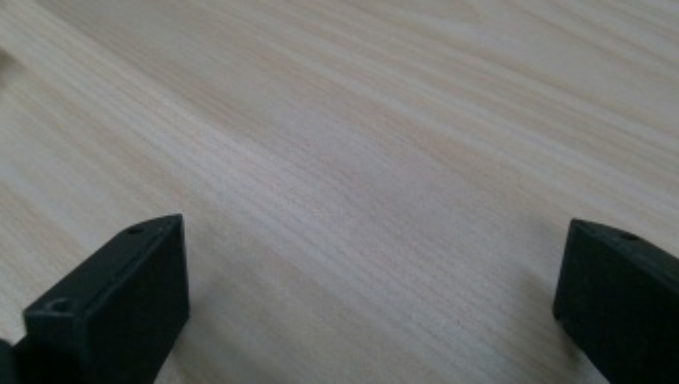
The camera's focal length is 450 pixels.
Depth reading at the spot at [374, 360]? Answer in a sentence.
Answer: It's 10 cm away.
Range to the spot at [558, 300]? Tell me briefly.
Answer: Roughly 10 cm from the viewpoint.
Which would the camera see as farther away: the spot at [7, 101] or the spot at [478, 350]? Answer in a sentence.
Answer: The spot at [7, 101] is more distant.
what is distance of the spot at [403, 103] to the camera
Answer in a sentence.
Answer: That's 13 cm.
